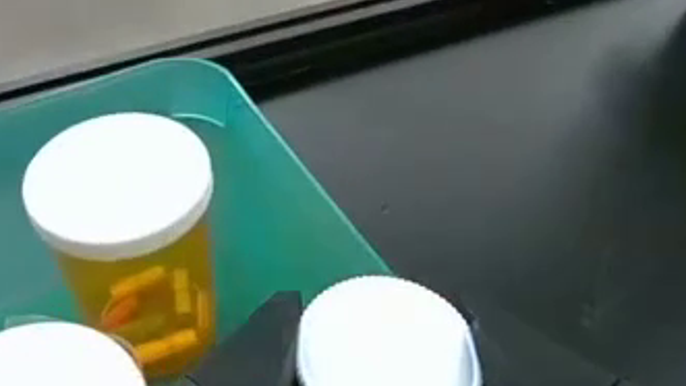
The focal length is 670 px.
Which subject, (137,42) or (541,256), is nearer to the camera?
(541,256)

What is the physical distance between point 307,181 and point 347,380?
0.084m

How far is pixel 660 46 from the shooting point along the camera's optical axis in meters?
0.334

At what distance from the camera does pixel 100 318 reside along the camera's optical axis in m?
0.172

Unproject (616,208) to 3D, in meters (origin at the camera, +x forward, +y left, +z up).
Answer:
(0.256, -0.103, -0.006)

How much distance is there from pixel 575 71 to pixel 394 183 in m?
0.117

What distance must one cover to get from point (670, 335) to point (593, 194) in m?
0.063

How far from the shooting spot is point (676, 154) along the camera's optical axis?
27.9 cm

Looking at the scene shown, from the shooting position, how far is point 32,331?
125mm

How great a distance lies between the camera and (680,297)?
0.228 meters

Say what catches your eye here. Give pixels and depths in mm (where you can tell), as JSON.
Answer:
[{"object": "teal bin", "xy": [272, 181], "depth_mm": 185}, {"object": "amber bottle", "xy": [127, 233], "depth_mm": 150}, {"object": "small clear medicine bottle", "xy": [382, 384]}]

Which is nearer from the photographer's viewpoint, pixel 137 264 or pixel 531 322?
pixel 137 264

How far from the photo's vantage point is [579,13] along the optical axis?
0.350 m

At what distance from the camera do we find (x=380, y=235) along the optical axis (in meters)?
0.240

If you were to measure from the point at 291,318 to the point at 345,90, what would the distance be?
21.1cm

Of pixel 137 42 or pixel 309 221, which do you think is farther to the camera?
pixel 137 42

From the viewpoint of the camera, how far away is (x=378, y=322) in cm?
9.3

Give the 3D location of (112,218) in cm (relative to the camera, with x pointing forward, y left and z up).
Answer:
(15.1, 5.3, -0.6)
